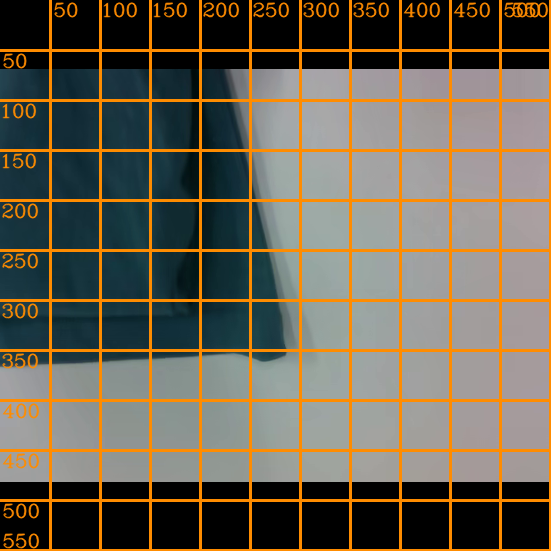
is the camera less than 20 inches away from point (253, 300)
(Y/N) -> Y
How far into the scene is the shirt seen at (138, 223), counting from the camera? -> ~8.6 inches
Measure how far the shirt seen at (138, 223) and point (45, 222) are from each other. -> ~1.8 inches
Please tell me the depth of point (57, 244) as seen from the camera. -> ~9.3 inches
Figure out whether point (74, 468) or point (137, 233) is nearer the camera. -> Point (137, 233)
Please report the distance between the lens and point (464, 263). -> ~8.2 inches
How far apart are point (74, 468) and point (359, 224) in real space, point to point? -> ~9.2 inches
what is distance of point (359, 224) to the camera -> ~8.3 inches
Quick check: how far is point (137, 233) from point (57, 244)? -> ~1.7 inches
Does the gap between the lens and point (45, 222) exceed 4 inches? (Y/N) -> Y
